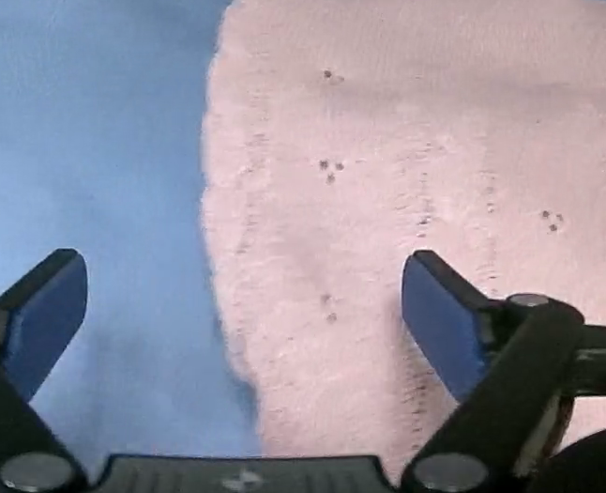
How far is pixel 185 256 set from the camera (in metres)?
0.227

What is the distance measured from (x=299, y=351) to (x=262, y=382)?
0.043ft

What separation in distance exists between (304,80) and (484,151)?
6.7 cm

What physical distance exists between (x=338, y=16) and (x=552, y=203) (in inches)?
4.37

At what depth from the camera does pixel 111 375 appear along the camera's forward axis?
0.202 m

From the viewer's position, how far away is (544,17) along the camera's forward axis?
30.3cm

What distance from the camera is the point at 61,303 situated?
128 millimetres

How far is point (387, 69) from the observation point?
25.0cm

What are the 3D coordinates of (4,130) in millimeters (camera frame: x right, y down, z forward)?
(-109, -40, 237)

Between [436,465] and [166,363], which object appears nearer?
[436,465]

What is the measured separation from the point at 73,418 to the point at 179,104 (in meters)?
0.124

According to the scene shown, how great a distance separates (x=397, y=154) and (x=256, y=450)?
0.339 feet

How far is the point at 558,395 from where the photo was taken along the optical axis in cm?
8.6

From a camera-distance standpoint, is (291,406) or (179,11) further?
(179,11)

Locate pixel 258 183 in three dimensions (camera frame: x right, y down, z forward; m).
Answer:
(-0.014, -0.019, 0.214)

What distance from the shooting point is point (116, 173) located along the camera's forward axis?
237 mm

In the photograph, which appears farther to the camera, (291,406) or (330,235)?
(330,235)

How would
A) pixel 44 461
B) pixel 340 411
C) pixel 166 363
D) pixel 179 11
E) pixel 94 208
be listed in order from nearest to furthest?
1. pixel 44 461
2. pixel 340 411
3. pixel 166 363
4. pixel 94 208
5. pixel 179 11

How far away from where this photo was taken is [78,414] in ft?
0.636

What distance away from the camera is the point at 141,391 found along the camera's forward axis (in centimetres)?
20.2

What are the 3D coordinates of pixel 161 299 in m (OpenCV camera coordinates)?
(-0.044, 0.017, 0.218)

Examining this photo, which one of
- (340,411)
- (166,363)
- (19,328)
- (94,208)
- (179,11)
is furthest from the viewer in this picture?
(179,11)

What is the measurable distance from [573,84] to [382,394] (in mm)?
176
